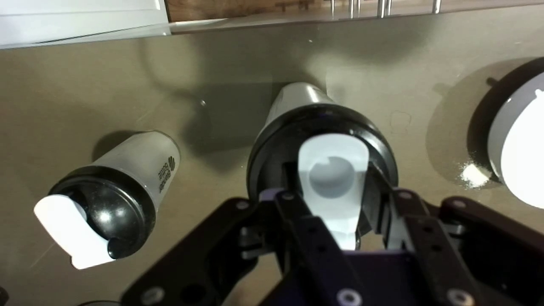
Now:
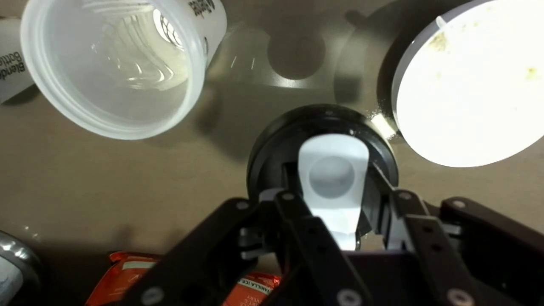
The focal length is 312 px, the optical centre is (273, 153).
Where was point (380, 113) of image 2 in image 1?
[472, 163]
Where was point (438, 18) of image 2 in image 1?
[534, 84]
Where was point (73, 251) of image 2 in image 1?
out of view
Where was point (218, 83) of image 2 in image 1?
hidden
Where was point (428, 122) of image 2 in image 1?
[530, 173]
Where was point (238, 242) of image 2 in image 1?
on the gripper
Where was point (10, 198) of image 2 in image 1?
[136, 277]
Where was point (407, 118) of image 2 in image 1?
[512, 173]
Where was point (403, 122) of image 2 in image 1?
[508, 177]
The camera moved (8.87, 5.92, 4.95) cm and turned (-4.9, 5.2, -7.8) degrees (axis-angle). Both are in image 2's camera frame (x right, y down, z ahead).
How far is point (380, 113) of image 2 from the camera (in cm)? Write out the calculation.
Same point in image 1: (472, 163)
Lens distortion: small
Corrected for the turn = (472, 163) rotated by (4.9, -5.2, 7.8) degrees = (433, 160)
Parallax in x = 433 - 380 = 53 px
Pixels from centre = 433 - 273 = 160 px
Depth = (focal length · move right - pixels from centre · move ahead) / parallax = (312 · 8.87 - 160 · 4.95) / 53 = (2767.44 - 792) / 53 = 1975.44 / 53 = 37.3 cm
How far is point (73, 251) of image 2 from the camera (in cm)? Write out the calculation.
Same point in image 1: out of view, so can't triangulate
Depth ≈ 51.1 cm
